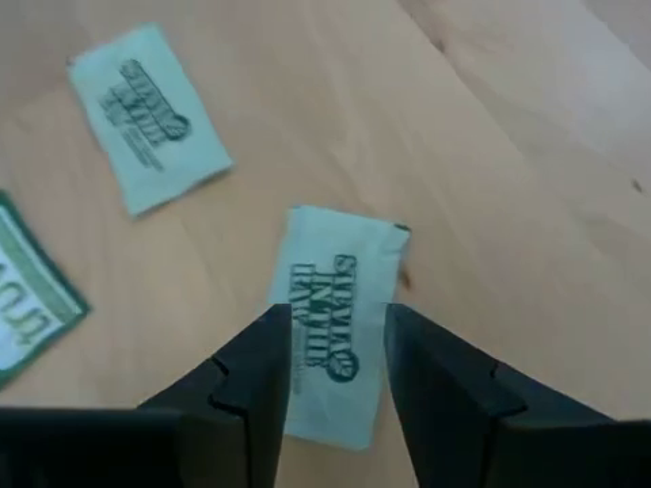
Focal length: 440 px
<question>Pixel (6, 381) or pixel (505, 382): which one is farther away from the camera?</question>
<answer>pixel (6, 381)</answer>
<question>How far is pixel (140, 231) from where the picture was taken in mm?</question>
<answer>approximately 124 millimetres</answer>
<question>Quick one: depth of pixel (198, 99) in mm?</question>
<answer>approximately 135 millimetres</answer>
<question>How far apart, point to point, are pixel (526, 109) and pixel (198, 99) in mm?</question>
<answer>approximately 99 millimetres</answer>
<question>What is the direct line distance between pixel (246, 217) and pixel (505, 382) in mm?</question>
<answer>approximately 80 millimetres</answer>
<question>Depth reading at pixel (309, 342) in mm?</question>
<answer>approximately 115 millimetres</answer>
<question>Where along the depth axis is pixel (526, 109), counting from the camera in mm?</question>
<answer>approximately 134 millimetres</answer>
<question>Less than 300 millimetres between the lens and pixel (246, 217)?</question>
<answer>yes</answer>
